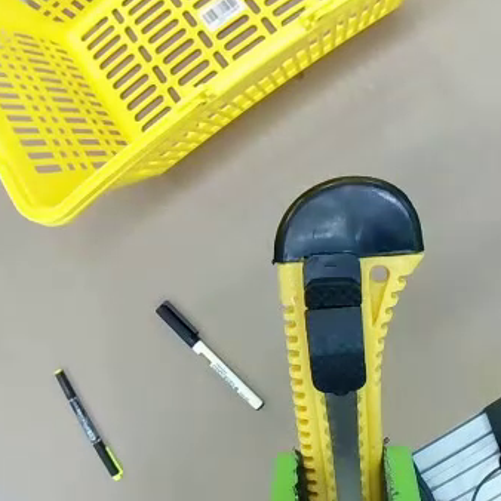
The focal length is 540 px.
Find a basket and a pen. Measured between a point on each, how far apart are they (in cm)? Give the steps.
Basket: pixel (86, 71), depth: about 45.2 cm
Pen: pixel (169, 314), depth: about 49.5 cm
Offset across the image: about 25.0 cm
Depth offset = 49.5 - 45.2 = 4.3 cm
Straight-line distance = sqrt(offset across the image^2 + depth offset^2) = sqrt(25.0^2 + 4.3^2) = 25.4 cm
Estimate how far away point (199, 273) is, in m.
0.493
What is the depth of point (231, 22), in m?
0.435
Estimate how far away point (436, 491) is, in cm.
67.3
